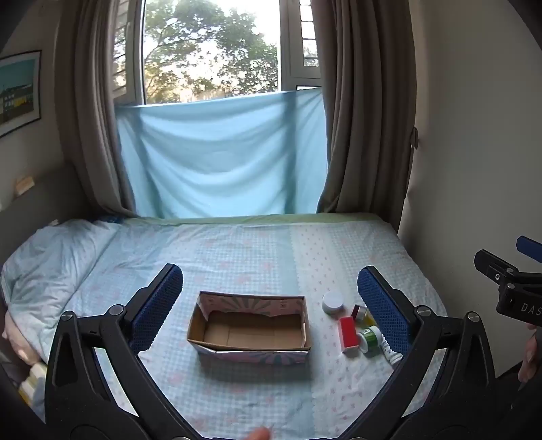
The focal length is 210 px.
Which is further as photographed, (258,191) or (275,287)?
(258,191)

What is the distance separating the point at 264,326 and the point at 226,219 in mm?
620

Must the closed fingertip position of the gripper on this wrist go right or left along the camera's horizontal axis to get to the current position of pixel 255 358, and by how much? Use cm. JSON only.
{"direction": "left", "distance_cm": 4.0}

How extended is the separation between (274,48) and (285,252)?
1046mm

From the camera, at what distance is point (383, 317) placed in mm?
82

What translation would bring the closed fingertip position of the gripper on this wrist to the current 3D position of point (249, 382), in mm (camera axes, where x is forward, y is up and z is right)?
(266, -416, -58)

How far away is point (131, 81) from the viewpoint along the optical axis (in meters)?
0.879

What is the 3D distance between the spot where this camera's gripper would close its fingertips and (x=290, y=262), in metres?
0.686

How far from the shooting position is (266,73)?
3.158 ft

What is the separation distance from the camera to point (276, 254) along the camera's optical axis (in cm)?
82.8

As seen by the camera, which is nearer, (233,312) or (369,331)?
(369,331)

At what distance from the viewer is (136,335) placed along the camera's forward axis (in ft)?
0.201

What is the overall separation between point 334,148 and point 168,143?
90.8 centimetres

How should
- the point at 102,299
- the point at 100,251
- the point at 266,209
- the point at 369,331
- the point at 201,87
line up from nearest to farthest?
the point at 369,331
the point at 102,299
the point at 100,251
the point at 201,87
the point at 266,209

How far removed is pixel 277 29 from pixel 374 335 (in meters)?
1.399

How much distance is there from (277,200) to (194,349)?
964mm

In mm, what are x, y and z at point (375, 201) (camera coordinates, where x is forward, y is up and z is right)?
(1070, 37, 584)

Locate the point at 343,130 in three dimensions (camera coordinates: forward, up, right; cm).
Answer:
(84.9, 34.7, 32.1)

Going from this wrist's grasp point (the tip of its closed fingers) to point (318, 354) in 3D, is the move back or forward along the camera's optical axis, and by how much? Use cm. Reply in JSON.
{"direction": "forward", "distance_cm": 33.6}

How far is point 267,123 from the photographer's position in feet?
3.436

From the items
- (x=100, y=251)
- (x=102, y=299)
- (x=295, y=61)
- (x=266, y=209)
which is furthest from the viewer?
(x=266, y=209)

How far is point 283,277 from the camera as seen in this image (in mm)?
728

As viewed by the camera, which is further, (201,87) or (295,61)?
(201,87)

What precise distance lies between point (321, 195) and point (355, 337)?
0.761 meters

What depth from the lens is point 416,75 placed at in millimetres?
682

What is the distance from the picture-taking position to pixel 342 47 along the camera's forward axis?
2.178 ft

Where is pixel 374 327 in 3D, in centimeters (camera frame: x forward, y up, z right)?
(46.4, -33.6, 28.9)
